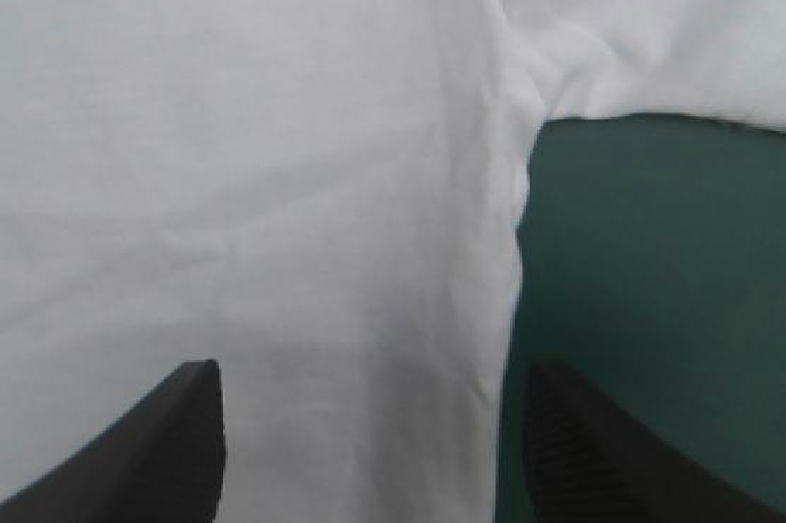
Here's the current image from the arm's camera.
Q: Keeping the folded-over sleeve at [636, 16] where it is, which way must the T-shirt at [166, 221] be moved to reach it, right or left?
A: Right
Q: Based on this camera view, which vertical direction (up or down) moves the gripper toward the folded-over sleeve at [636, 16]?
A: Up
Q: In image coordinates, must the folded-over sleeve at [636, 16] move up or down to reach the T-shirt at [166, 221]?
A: Down
